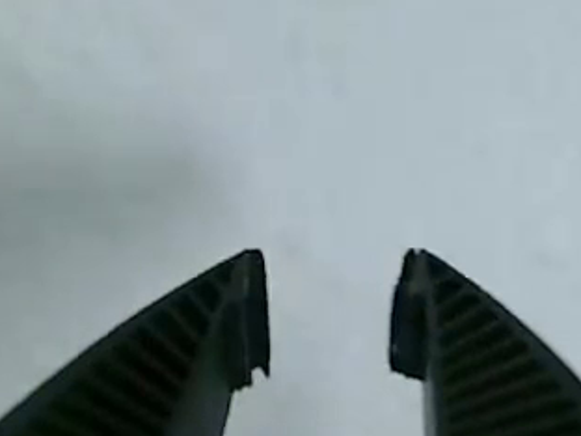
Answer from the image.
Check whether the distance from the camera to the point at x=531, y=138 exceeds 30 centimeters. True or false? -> false
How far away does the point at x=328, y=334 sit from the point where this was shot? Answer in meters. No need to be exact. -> The camera is 0.18 meters from the point at x=328, y=334.
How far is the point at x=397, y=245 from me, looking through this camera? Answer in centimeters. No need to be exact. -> Its depth is about 18 centimeters.
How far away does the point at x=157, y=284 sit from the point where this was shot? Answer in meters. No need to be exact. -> About 0.18 meters.
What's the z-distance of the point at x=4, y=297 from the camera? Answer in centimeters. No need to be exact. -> Maybe 17 centimeters.
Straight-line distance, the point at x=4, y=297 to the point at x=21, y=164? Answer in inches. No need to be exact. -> 1 inch
